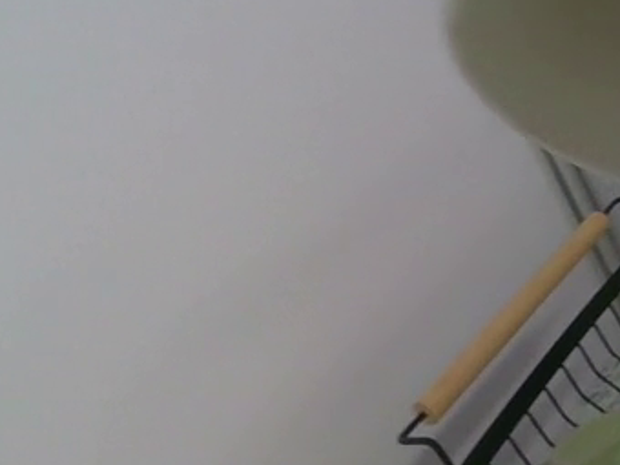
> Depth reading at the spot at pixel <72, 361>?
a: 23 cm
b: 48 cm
b: 48 cm
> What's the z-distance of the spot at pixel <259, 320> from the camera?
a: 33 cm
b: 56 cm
b: 56 cm
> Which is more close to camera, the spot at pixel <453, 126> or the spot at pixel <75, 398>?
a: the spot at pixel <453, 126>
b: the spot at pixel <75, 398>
b: the spot at pixel <75, 398>
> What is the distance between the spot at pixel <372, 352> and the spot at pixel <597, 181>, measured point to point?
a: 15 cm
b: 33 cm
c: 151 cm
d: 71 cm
b: 33 cm
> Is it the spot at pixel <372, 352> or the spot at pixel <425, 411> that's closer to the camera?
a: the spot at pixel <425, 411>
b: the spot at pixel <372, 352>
a: the spot at pixel <425, 411>
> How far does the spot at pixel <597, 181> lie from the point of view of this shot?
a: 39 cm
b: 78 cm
b: 78 cm
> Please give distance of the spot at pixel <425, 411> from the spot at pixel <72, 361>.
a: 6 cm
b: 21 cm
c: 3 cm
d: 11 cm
b: 21 cm
